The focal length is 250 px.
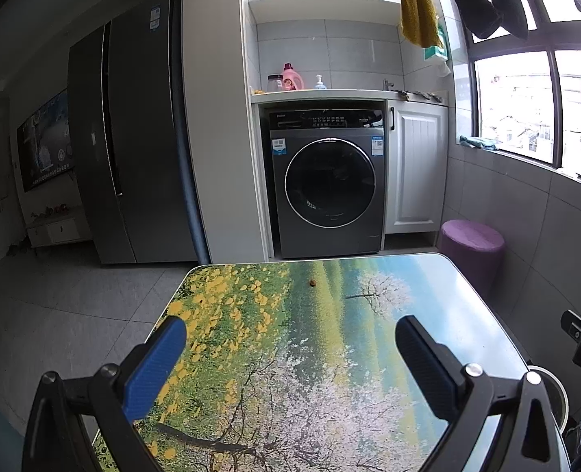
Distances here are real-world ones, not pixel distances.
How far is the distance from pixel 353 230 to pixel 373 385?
1163mm

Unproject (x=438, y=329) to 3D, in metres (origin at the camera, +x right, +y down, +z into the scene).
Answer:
(0.223, 0.139, 0.308)

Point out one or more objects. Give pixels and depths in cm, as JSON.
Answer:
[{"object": "bench", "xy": [335, 377], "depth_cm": 26.9}, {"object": "washing machine", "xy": [329, 181], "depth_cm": 125.7}]

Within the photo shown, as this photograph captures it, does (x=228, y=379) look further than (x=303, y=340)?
No

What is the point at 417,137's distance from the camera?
3.873 ft

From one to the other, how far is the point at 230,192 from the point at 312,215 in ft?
1.48

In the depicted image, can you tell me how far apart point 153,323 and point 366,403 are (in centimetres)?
109.9

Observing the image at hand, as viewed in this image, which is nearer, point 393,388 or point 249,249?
point 393,388

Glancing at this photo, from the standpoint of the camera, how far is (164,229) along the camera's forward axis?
133.1 cm

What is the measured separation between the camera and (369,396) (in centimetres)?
23.5

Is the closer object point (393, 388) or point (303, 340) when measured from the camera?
point (393, 388)

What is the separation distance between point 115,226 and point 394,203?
176.5 centimetres

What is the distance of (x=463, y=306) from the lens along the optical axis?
34.1 centimetres

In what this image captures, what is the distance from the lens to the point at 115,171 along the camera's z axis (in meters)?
1.21

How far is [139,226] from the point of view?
4.416 ft

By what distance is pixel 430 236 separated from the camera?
4.852ft

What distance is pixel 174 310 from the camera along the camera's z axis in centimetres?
40.7

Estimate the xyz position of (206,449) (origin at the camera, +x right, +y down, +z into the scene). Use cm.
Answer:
(-9.0, 22.6, 18.1)
